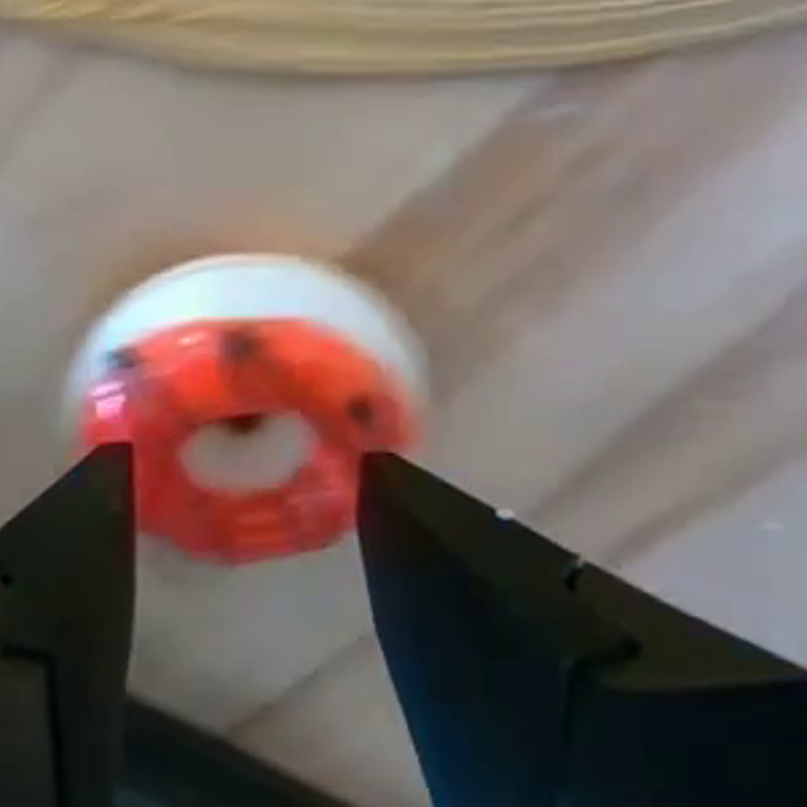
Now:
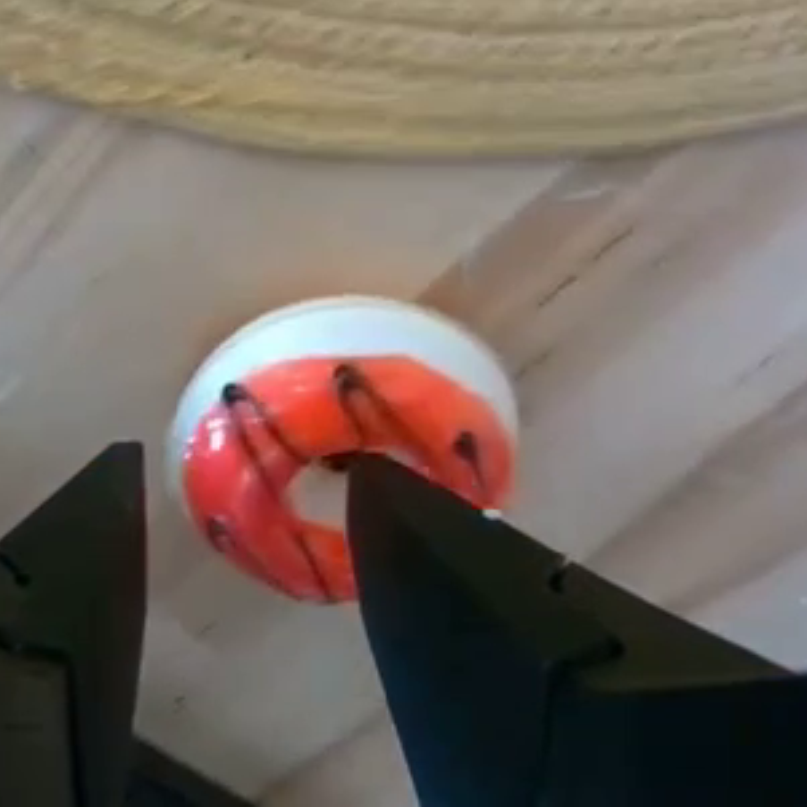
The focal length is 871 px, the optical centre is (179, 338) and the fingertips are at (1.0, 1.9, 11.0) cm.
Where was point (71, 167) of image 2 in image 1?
out of view
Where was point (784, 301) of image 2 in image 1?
[762, 221]
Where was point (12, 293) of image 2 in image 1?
out of view
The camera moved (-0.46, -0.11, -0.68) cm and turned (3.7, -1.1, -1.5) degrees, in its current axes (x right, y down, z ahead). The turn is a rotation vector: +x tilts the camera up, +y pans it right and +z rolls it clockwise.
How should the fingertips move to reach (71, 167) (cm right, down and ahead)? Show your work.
Same point in image 1: out of view, so can't triangulate
Depth by eye ≈ 12.2 cm
Right of the camera = (x - centre x) · depth / focal length = (71 - 179) · 12.2 / 871 = -1.5 cm
Down from the camera = (y - centre y) · depth / focal length = (167 - 338) · 12.2 / 871 = -2.4 cm
From the fingertips = (right, down, depth) - fingertips = (-1.5, -2.4, 12.2) - (1.0, 1.9, 11.0) = (-2.5, -4.3, 1.2) cm
Would the fingertips close on that exact spot? no
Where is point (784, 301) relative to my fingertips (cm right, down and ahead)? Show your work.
Same point in image 1: (762, 221)
Lens distortion: small
Without the rotation = (762, 221) rotated by (-3.7, 1.1, 1.5) degrees = (785, 292)
Shift in y = 292 - 301 = -9 px, too small to triangulate
Depth by eye ≈ 14.9 cm
Right of the camera ≈ 10.5 cm
Down from the camera ≈ -0.6 cm
From the fingertips = (right, down, depth) - fingertips = (10.5, -0.6, 14.9) - (1.0, 1.9, 11.0) = (9.5, -2.5, 3.9) cm
Would the fingertips close on that exact spot? no
